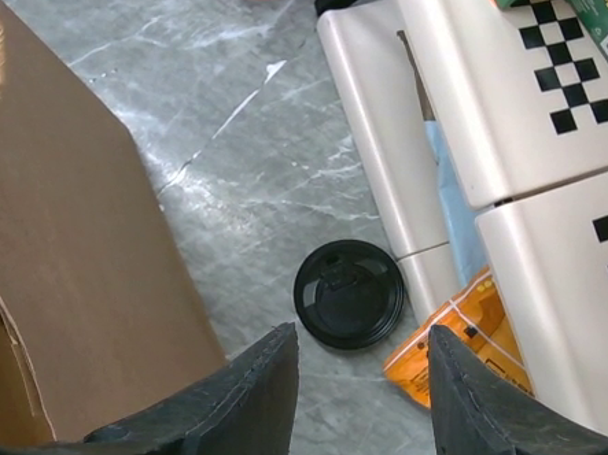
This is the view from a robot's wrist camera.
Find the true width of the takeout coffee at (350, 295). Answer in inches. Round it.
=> Approximately 4 inches.
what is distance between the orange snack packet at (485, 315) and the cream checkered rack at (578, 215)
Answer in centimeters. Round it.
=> Approximately 16 centimeters.
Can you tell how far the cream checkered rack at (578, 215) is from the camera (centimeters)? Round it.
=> Approximately 28 centimeters.
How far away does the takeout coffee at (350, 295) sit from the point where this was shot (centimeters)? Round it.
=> Approximately 46 centimeters.
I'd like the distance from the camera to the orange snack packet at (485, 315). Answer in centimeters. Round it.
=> Approximately 42 centimeters.
